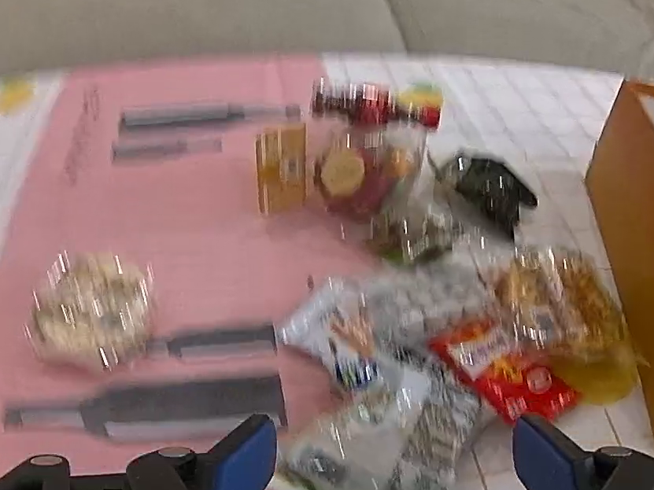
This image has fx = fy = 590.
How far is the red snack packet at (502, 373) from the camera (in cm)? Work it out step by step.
Real span ≈ 8.7 cm
Opposite edges: (451, 329), (554, 418)
Apparent span = √((554 - 451)² + (418 - 329)²) = 136 px
Depth = focal length × real span / apparent span = 590 × 8.7 / 136 = 37.7 cm
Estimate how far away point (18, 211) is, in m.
0.41
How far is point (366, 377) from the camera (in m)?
0.33
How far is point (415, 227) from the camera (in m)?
0.40
